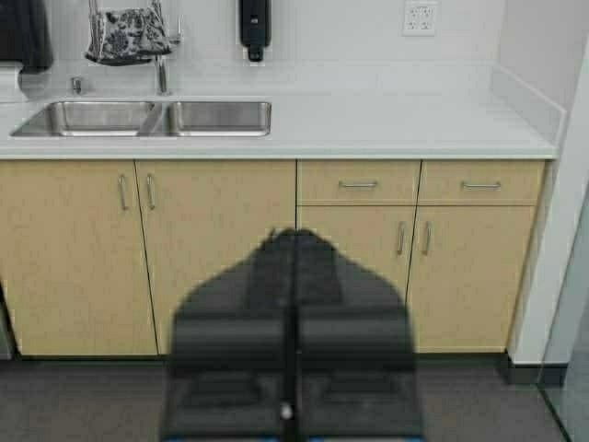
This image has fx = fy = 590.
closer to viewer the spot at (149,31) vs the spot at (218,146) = The spot at (218,146)
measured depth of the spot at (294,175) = 154 centimeters
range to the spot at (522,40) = 177 centimeters
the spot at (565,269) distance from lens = 165 centimeters
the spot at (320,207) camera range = 158 centimeters
